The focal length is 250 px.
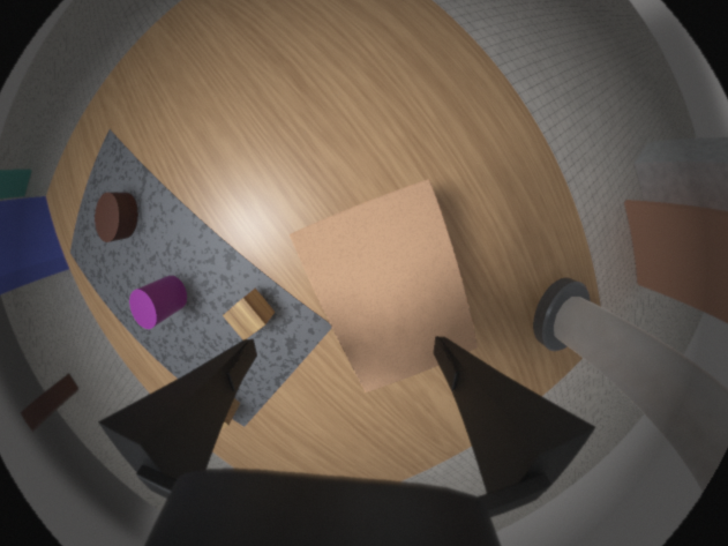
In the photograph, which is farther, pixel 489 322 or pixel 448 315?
pixel 489 322

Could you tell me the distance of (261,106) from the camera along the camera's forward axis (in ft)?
0.597

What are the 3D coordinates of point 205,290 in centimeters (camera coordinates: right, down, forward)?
(-15.8, 1.7, 21.8)

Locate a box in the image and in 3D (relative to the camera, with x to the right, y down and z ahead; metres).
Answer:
[388,283], at (0.015, 0.006, 0.154)

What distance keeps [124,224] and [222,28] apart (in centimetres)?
24.1

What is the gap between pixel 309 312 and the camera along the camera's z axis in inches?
8.97

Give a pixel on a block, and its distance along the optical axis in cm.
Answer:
(249, 314), 19.5 cm

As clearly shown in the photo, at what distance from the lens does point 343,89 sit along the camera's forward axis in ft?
0.600

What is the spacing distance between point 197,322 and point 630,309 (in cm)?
218.9

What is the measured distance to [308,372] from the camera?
24.5 cm

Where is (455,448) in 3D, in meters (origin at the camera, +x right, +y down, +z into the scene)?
(0.134, 0.257, 0.290)

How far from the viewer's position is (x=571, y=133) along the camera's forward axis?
0.769 m

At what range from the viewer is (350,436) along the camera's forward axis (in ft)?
0.890

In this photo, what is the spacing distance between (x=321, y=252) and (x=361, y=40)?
0.213 metres

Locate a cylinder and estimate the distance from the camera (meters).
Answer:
(157, 300), 0.171 meters

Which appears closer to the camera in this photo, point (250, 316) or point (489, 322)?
point (250, 316)

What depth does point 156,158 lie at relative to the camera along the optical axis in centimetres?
18.3

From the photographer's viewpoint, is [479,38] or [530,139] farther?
[479,38]

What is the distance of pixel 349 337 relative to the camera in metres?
0.161

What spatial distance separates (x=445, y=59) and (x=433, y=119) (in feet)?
0.249
